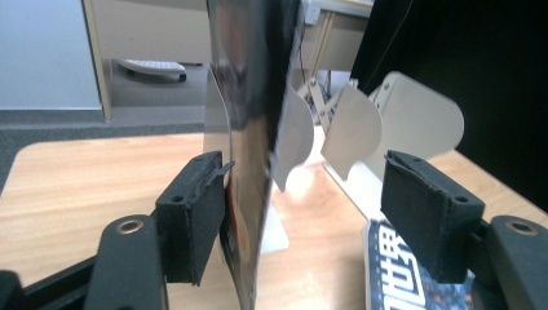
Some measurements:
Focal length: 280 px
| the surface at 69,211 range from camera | 31.7 cm. |
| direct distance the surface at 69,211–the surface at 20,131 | 136.6 cm. |
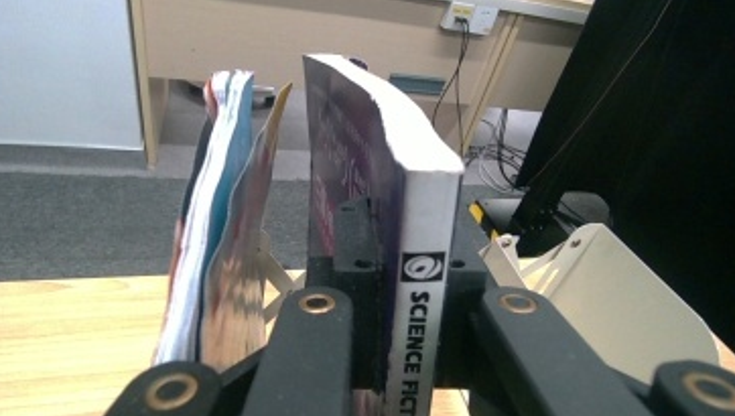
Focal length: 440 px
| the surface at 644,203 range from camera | 148.7 cm. |
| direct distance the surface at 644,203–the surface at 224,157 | 164.9 cm. |
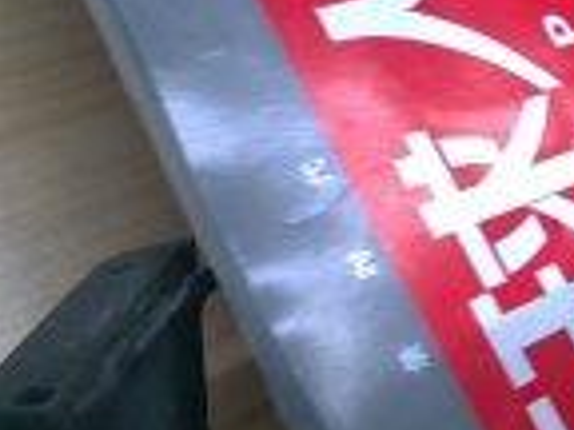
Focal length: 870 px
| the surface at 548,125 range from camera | 9.1 cm. |
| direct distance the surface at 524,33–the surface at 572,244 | 2.6 cm. |
